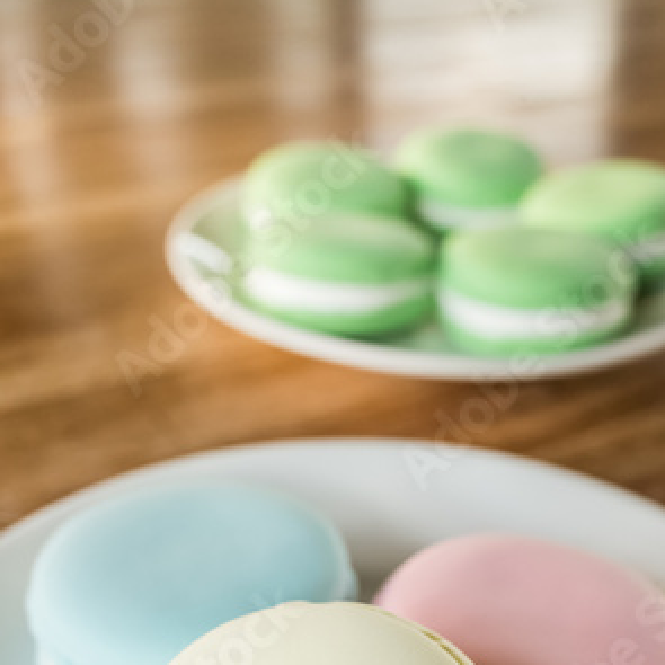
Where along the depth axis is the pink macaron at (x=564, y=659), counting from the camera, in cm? approx. 23.2 cm
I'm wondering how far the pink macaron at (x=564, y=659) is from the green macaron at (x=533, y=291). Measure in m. approx. 0.109 m
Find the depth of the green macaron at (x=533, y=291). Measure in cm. approx. 32.0 cm
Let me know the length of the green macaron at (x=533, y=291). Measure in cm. approx. 3.8 cm
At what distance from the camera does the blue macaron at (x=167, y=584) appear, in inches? approx. 9.5 in
